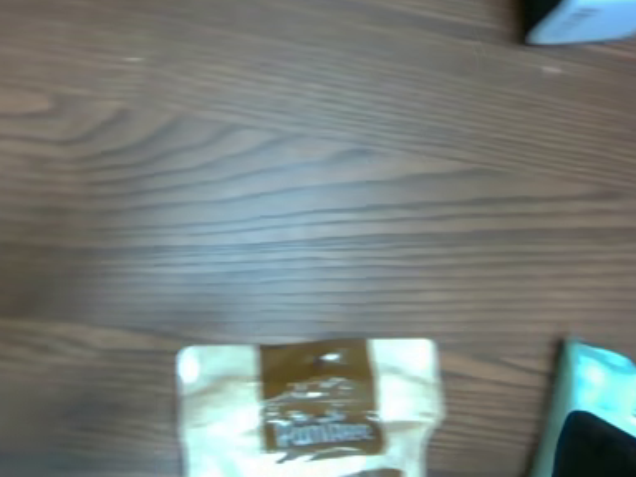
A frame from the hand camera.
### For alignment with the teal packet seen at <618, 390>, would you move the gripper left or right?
right

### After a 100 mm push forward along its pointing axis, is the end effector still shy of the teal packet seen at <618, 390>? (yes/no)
Yes.

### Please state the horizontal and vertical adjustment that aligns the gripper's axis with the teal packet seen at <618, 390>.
Right 229 mm, down 158 mm.

